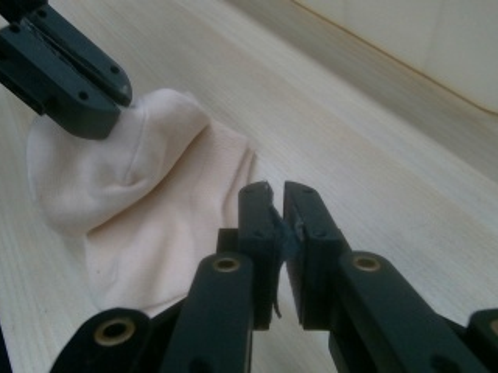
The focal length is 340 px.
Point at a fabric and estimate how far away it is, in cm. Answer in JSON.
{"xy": [157, 215], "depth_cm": 16.5}
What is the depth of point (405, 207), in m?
0.146
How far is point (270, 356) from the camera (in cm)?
12.7
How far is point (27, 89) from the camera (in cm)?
10.4
